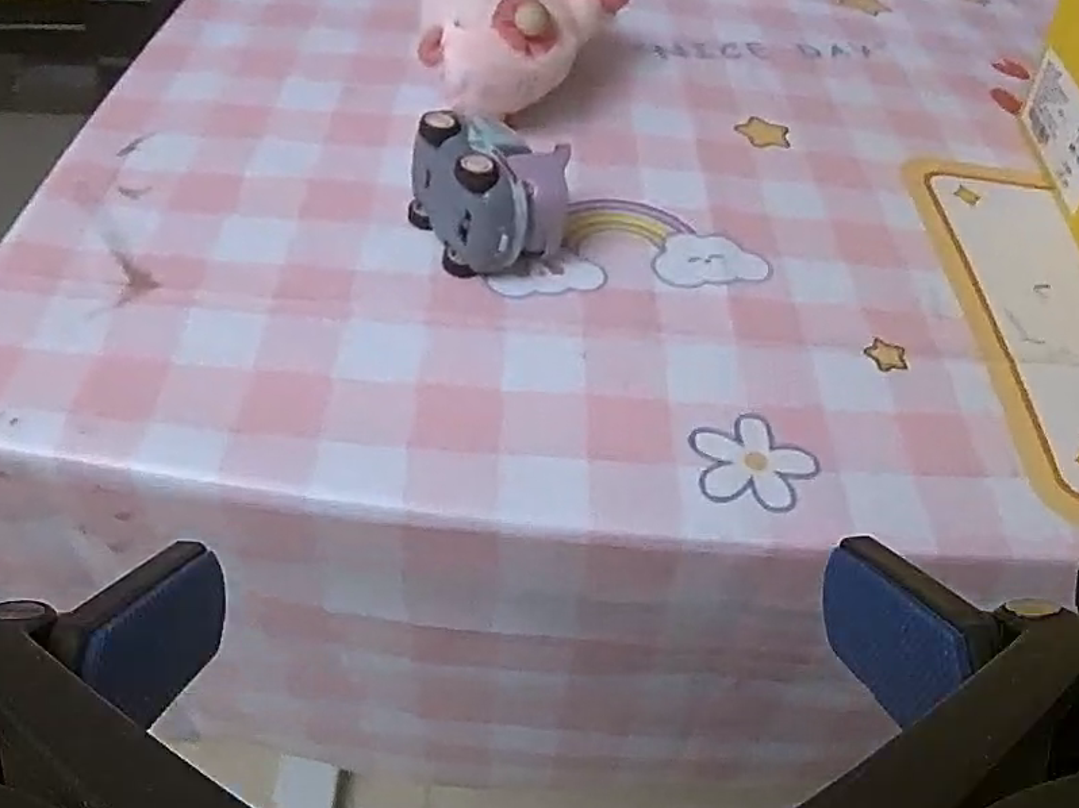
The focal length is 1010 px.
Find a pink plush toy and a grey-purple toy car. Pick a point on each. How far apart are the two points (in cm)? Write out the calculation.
Pink plush toy: at (511, 7), depth ~ 39.0 cm
Grey-purple toy car: at (490, 196), depth ~ 33.1 cm
Difference across the image ~ 8.3 cm
Depth difference = 39.0 - 33.1 = 5.9 cm
Total distance = sqrt(difference across the image**2 + depth difference**2) = sqrt(8.3**2 + 5.9**2) = 10.2 cm
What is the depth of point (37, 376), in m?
0.298
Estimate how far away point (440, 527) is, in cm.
27.8
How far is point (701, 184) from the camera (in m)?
0.412
